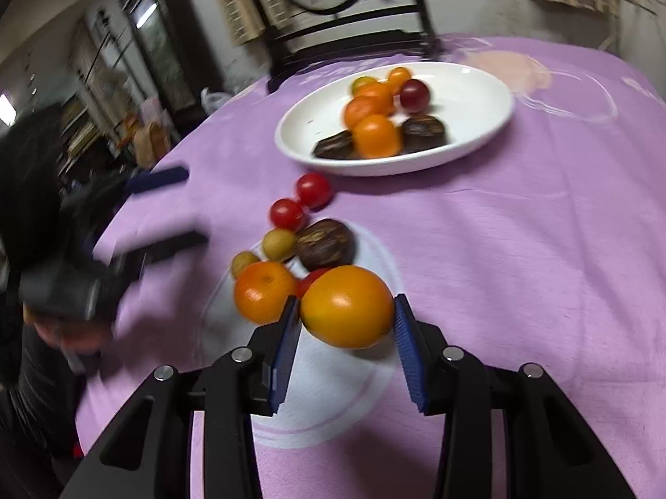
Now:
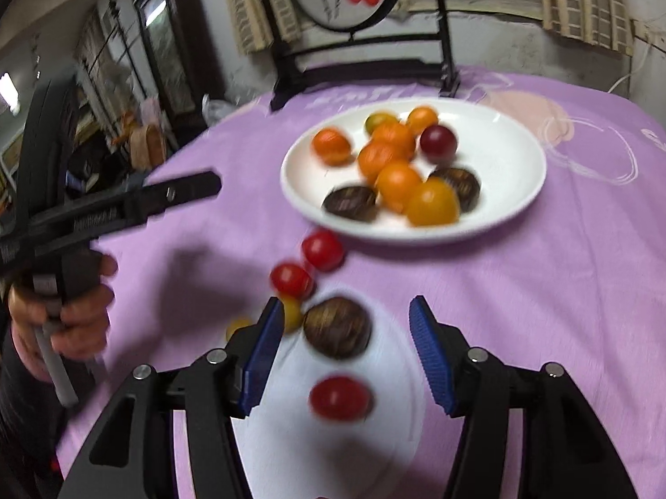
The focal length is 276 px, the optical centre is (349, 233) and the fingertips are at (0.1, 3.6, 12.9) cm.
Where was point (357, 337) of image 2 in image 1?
[342, 247]
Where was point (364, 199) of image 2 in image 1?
[346, 142]
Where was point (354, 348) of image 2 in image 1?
[341, 257]
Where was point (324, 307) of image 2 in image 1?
[313, 228]
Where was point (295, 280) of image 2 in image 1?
[290, 213]
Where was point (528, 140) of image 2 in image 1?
[497, 85]
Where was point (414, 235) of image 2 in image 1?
[391, 164]
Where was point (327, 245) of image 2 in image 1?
[317, 184]
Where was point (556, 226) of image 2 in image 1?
[528, 156]
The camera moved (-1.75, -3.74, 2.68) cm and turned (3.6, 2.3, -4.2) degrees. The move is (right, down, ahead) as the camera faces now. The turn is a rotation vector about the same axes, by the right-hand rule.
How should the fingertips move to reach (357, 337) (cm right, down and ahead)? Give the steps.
Same point in image 1: (342, 247)
Lens distortion: too large to triangulate
Depth ≈ 14.4 cm
Right of the camera ≈ 0.4 cm
Down from the camera ≈ 5.8 cm
Offset = (right, down, depth) − fingertips = (0.4, 5.8, 14.4) − (0.1, 3.6, 12.9) = (0.3, 2.2, 1.5) cm
Would closing now pinch that exact spot? no
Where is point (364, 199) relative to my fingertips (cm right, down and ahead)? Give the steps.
Same point in image 1: (346, 142)
Lens distortion: too large to triangulate
Depth ≈ 19.8 cm
Right of the camera = (x − centre x) × depth / focal length = (364 − 349) × 19.8 / 276 = 1.1 cm
Down from the camera = (y − centre y) × depth / focal length = (199 − 233) × 19.8 / 276 = -2.4 cm
Offset = (right, down, depth) − fingertips = (1.1, -2.4, 19.8) − (0.1, 3.6, 12.9) = (1.0, -6.0, 6.9) cm
Would closing now pinch that exact spot? no
